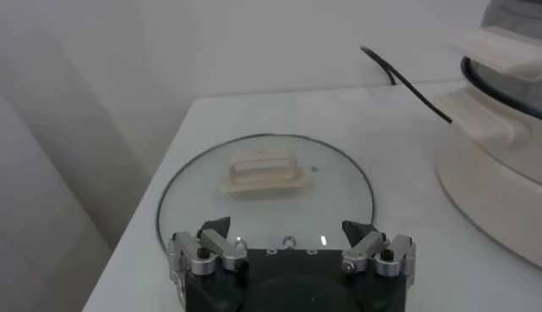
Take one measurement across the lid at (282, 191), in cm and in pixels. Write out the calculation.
True size ≈ 28.1 cm
Edge pixels: (164, 191), (372, 191)
Size in pixels = 372 - 164 = 208 px
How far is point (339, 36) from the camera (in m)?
0.557
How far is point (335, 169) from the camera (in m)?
0.399
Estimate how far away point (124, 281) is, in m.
0.292
